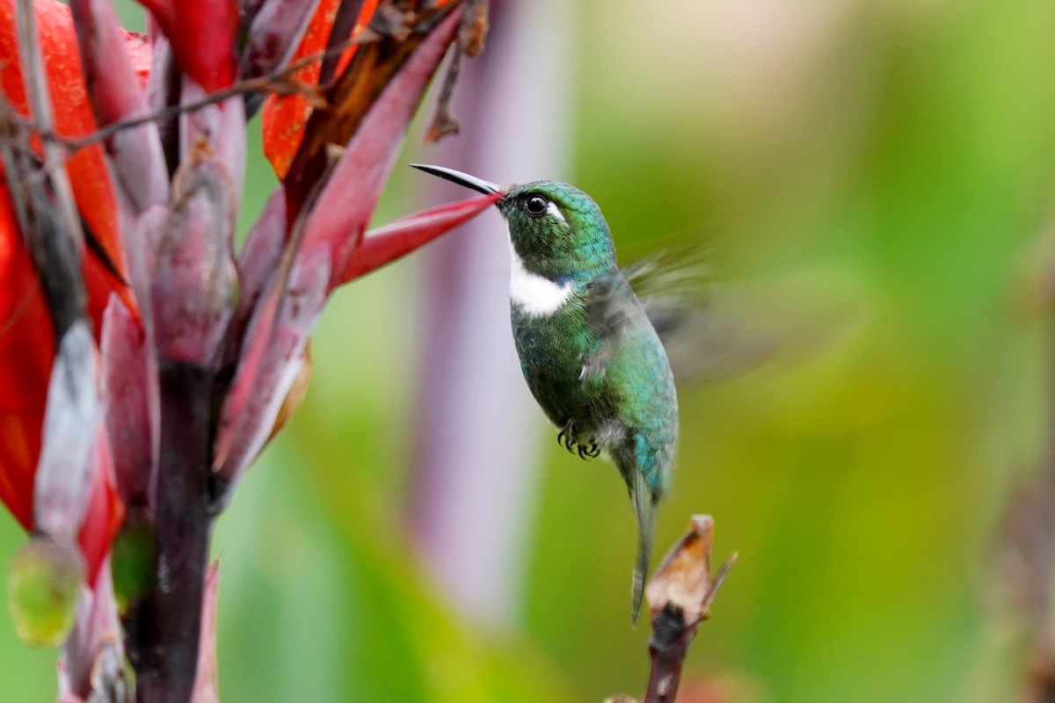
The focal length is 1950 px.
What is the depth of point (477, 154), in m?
0.357
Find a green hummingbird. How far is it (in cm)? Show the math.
Pixel: (585, 342)
Edge pixels: (526, 184), (636, 617)
Span in pixels = √((636 − 526)² + (617 − 184)²) = 447 px
Physical span ≈ 7.2 cm
Depth = focal length × physical span / span in pixels = 1950 × 7.2 / 447 = 31.4 cm
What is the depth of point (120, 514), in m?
0.199
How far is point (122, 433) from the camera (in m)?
0.199
